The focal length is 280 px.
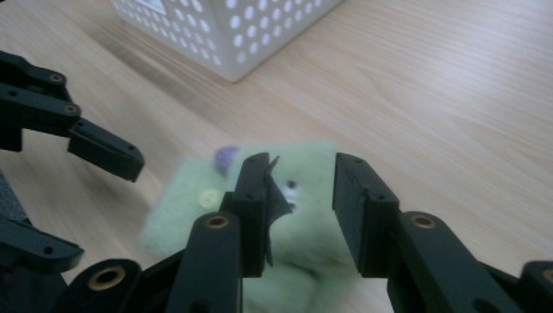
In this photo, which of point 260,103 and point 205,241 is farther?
point 260,103

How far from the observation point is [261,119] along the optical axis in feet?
0.73

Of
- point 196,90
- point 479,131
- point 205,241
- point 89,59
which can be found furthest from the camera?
point 89,59

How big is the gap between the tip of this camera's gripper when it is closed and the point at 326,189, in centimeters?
6.5

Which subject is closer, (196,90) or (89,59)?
(196,90)

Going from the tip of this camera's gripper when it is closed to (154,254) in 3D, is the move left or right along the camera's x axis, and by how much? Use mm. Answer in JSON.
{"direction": "left", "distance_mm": 83}

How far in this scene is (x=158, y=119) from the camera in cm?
23.3

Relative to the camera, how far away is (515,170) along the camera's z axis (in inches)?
7.23

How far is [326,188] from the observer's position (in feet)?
0.57

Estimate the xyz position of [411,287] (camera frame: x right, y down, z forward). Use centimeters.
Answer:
(3.1, 3.0, 6.5)

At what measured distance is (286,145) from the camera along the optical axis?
0.20 meters

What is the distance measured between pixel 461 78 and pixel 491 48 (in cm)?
5.2

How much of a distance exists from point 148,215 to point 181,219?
0.04 meters

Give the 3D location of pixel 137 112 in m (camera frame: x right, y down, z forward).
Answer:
(-0.116, -0.038, 0.239)

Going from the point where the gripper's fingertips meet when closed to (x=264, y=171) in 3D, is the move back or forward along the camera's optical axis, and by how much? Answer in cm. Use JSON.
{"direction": "back", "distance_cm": 2.0}

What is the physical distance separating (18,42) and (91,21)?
0.08m

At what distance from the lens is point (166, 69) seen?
26.6 cm

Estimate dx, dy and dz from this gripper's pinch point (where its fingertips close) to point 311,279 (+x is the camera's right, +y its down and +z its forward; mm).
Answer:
(10, 58, 41)

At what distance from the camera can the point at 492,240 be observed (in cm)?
16.1

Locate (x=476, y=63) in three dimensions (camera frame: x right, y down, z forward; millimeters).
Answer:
(172, -80, 239)

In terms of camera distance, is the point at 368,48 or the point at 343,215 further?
the point at 368,48

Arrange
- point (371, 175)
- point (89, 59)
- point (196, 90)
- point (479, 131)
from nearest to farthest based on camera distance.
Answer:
point (371, 175) → point (479, 131) → point (196, 90) → point (89, 59)

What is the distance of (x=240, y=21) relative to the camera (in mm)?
208

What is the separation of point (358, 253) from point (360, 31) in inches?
9.93

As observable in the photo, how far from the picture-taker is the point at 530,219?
166 mm
